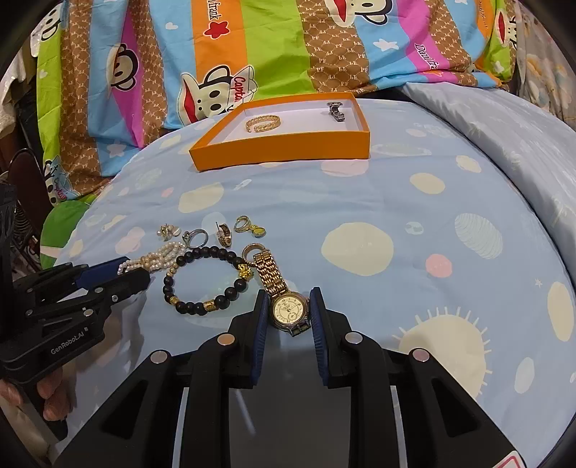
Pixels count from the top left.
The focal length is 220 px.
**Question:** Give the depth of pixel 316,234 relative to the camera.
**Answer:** Roughly 158 mm.

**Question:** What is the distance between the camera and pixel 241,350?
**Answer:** Roughly 74 mm.

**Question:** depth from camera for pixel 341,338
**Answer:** Roughly 77 mm.

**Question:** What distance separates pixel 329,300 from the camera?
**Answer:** Roughly 125 mm.

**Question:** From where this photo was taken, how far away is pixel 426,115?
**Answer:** Roughly 296 mm.

